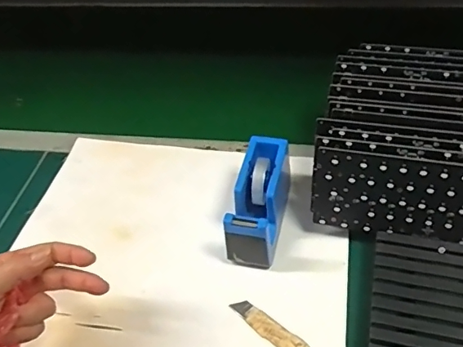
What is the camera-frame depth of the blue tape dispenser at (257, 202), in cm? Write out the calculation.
Opposite edges: (272, 138), (241, 265)
Real span parallel to the image plane ≈ 14.5 cm
Span in the image = √((272 − 241)² + (265 − 138)²) = 131 px
Focal length ≈ 470 px
Depth = focal length × real span ÷ span in the image = 470 × 14.5 ÷ 131 = 52.0 cm
